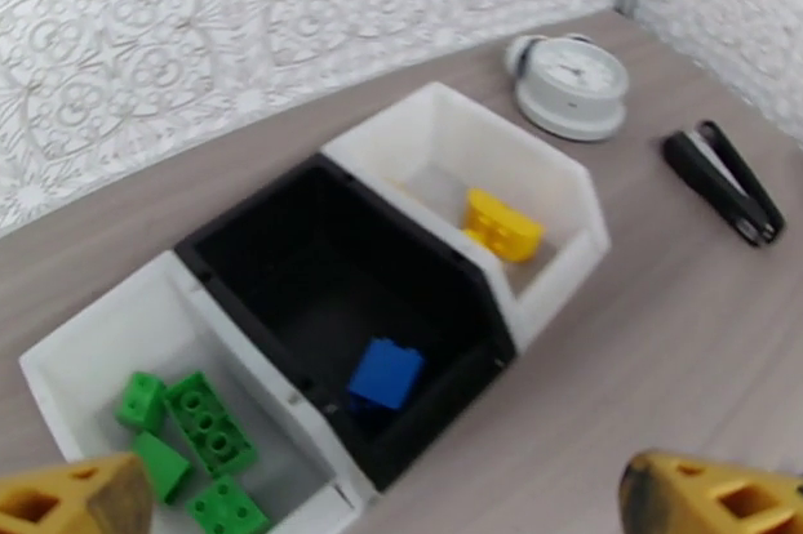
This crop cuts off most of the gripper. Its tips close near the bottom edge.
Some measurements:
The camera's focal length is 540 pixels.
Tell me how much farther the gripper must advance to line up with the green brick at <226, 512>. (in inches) roughly 3.7 inches
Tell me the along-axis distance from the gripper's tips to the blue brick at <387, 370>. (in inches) roughly 7.1 inches
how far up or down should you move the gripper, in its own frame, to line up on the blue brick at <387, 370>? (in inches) 5.1 inches down
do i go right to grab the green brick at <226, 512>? no
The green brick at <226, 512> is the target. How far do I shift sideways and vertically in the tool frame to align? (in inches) 3.1 inches to the left and 6.2 inches down
